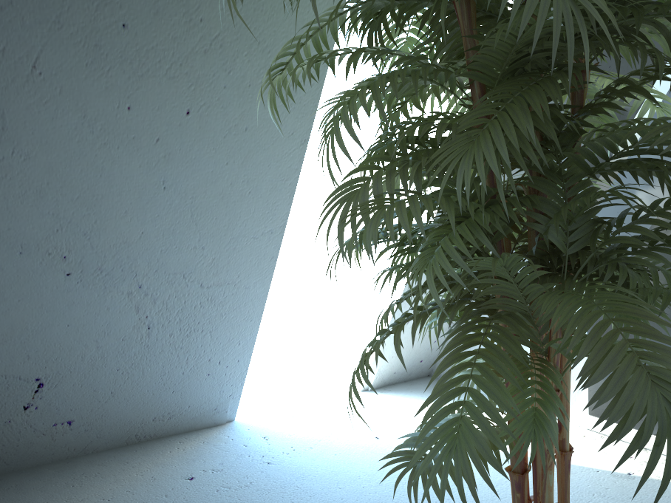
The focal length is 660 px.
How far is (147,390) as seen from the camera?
8.32 feet

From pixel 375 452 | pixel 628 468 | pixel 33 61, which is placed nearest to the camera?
pixel 33 61

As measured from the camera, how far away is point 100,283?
2.10 metres

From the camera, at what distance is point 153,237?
207cm

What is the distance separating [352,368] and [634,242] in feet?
7.91

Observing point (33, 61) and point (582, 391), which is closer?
point (33, 61)

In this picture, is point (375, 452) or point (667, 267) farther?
point (375, 452)

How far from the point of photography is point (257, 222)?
7.30ft

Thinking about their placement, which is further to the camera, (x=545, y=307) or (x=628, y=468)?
(x=628, y=468)

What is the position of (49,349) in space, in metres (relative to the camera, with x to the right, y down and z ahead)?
(-0.95, 0.33, 2.18)

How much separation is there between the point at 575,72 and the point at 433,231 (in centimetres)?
34

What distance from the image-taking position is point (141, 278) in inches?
84.9

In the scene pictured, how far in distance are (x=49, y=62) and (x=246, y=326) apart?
1.26 metres

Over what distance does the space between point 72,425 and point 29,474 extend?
0.24 m

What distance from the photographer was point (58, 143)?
68.2 inches

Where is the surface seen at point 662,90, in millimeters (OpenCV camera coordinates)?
(1104, -544, 2209)

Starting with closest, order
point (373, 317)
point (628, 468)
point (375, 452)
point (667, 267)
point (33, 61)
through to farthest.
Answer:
point (667, 267) → point (33, 61) → point (628, 468) → point (375, 452) → point (373, 317)

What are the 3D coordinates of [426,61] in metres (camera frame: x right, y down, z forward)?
(0.16, -0.33, 1.15)

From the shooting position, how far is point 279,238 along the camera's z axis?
232 cm

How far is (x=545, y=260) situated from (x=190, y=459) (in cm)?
184

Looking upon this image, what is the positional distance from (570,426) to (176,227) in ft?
5.72

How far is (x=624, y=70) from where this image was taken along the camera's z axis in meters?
2.33

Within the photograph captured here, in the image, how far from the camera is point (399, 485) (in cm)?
219
